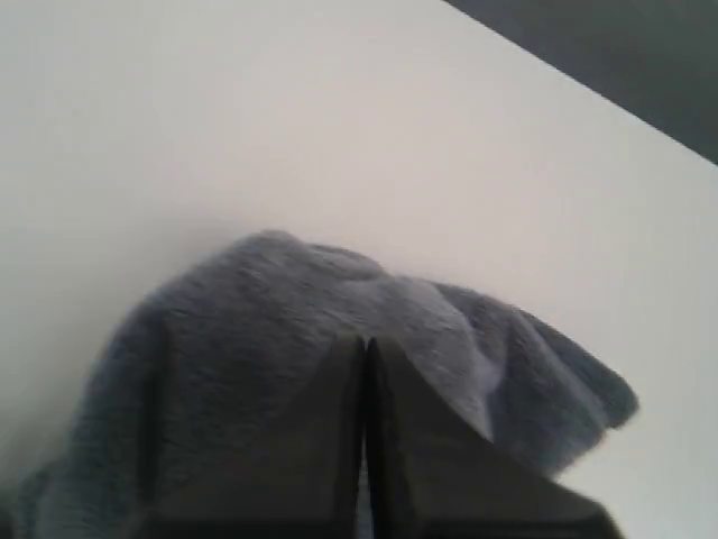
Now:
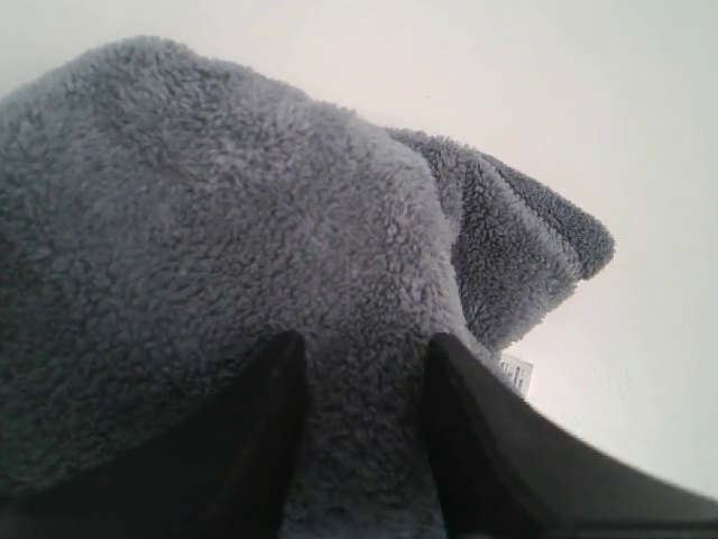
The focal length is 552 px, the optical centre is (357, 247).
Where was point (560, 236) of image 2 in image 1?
[588, 388]
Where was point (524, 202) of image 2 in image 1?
[557, 356]
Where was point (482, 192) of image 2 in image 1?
[521, 344]
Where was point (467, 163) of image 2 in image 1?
[508, 318]
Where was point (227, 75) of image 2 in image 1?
[334, 260]
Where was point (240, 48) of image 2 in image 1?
[337, 207]
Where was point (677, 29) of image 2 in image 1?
[705, 207]
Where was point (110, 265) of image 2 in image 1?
[247, 396]
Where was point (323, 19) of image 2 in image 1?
[403, 186]
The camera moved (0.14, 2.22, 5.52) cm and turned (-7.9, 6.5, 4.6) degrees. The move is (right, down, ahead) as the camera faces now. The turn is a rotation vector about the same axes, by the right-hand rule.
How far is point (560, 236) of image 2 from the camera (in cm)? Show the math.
In image 1: (588, 388)
Lens distortion: small
With the camera's turn undone = (588, 388) rotated by (7.9, -6.5, -4.6) degrees = (520, 290)
Disparity in y = 290 - 236 = 54 px
Pixels from centre = 290 - 247 = 43 px
Depth = (focal length * move down - pixels from centre * move ahead) / disparity = (552 * 2.22 - 43 * 5.52) / 54 = (1225.44 - 237.36) / 54 = 988.08 / 54 = 18.3 cm
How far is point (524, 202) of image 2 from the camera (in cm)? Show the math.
In image 1: (557, 356)
Lens distortion: small
With the camera's turn undone = (557, 356) rotated by (7.9, -6.5, -4.6) degrees = (491, 263)
Disparity in y = 263 - 202 = 61 px
Pixels from centre = 263 - 247 = 16 px
Depth = (focal length * move down - pixels from centre * move ahead) / disparity = (552 * 2.22 - 16 * 5.52) / 61 = (1225.44 - 88.32) / 61 = 1137.12 / 61 = 18.6 cm
